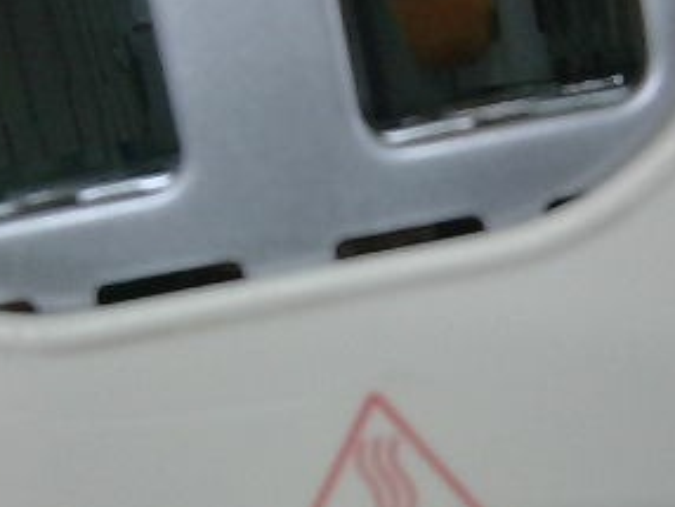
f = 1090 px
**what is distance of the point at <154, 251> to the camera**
4.0 inches

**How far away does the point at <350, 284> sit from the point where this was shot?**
3.8 inches

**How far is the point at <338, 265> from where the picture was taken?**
3.9 inches

